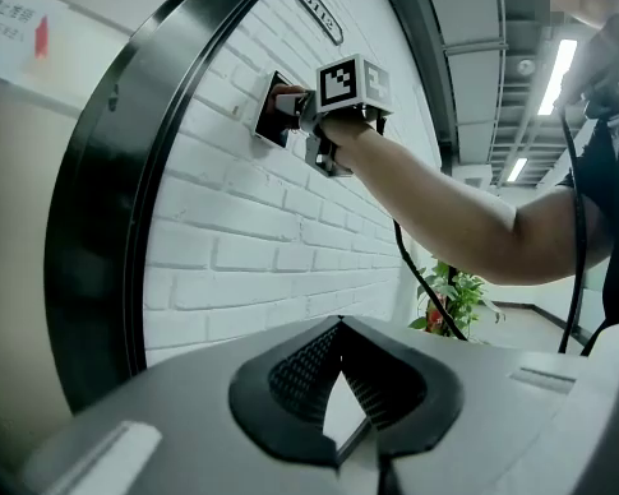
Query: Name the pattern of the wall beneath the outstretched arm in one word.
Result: Brick
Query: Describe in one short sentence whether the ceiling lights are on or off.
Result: The ceiling lights are on.
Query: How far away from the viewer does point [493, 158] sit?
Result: 266.1cm
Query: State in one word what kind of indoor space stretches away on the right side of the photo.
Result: Hallway
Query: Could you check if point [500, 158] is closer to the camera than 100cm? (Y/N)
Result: N
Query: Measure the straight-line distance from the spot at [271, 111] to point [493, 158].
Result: 480.4cm
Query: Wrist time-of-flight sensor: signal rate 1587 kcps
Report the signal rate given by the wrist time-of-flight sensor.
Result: 1587 kcps
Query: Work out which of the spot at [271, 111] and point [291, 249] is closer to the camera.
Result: The spot at [271, 111]
